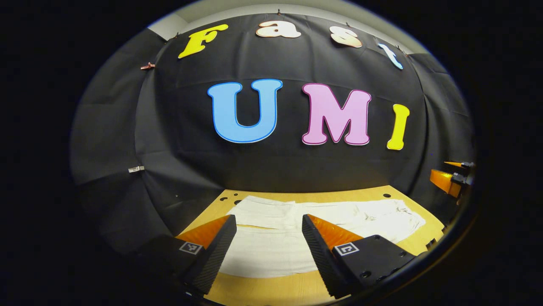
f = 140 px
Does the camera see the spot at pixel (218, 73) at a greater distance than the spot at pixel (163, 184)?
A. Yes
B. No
B.
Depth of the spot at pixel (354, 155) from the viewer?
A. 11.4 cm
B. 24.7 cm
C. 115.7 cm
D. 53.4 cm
D.
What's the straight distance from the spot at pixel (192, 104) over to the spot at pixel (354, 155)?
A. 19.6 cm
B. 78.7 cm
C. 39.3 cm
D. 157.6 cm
B.
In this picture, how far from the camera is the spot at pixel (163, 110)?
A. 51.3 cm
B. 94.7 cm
A.
